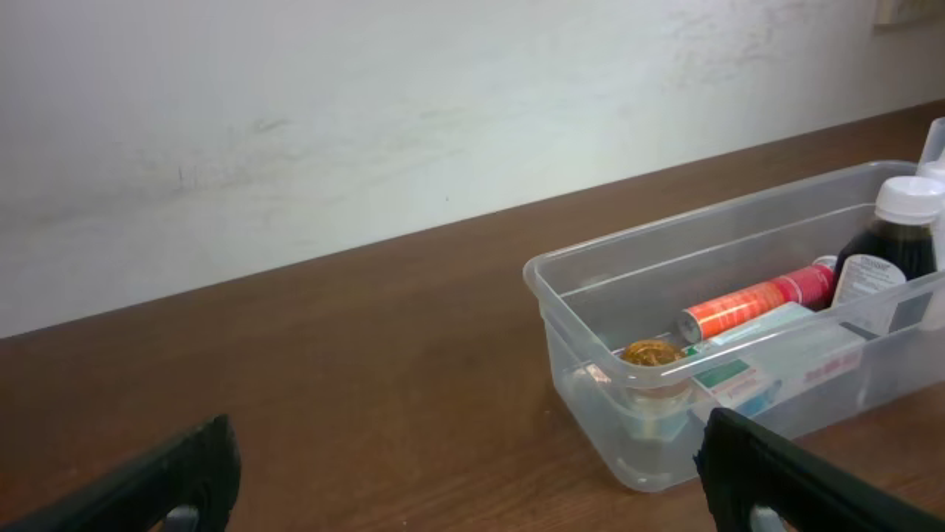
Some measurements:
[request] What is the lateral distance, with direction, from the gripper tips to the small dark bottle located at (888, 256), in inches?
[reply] 10.7 in right
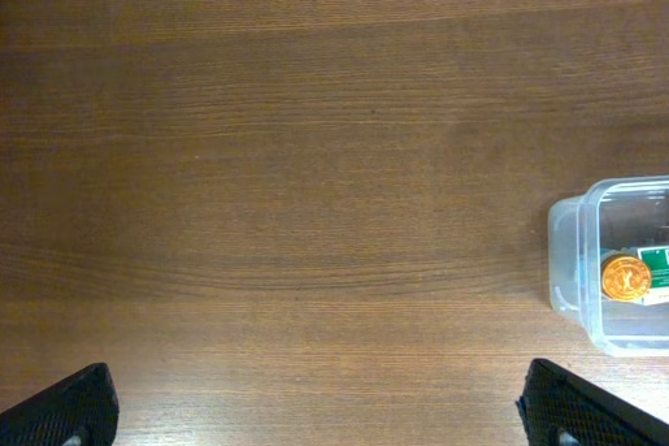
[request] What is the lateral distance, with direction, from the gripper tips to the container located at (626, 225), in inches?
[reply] 11.5 in right
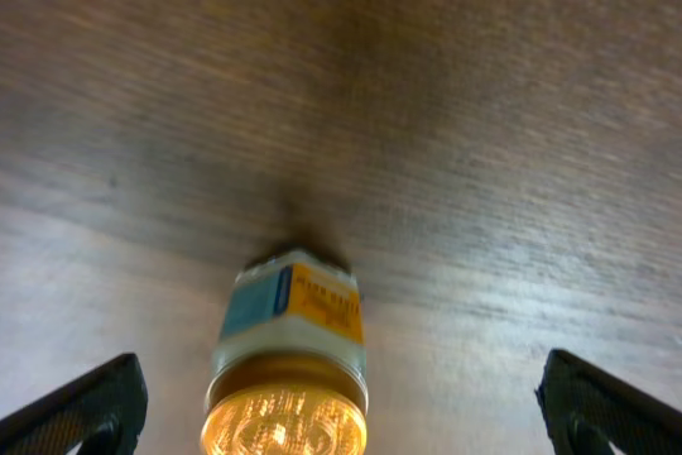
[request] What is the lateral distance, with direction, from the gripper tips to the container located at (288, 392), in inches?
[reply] 0.5 in left
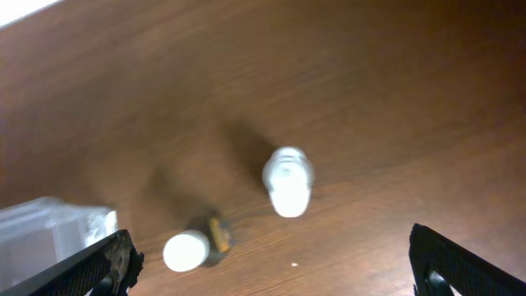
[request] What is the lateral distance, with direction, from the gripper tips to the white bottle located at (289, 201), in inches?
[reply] 0.9 in right
